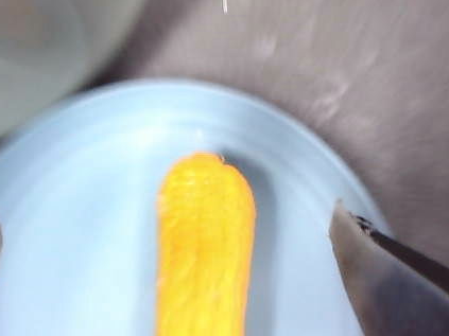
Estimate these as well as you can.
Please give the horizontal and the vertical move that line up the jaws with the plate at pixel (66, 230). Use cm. left 5.1, down 5.8
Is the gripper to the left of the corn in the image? yes
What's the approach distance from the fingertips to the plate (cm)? 8.7
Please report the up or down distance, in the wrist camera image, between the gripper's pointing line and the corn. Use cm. down 3.8
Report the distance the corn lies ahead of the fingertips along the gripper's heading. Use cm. 4.2
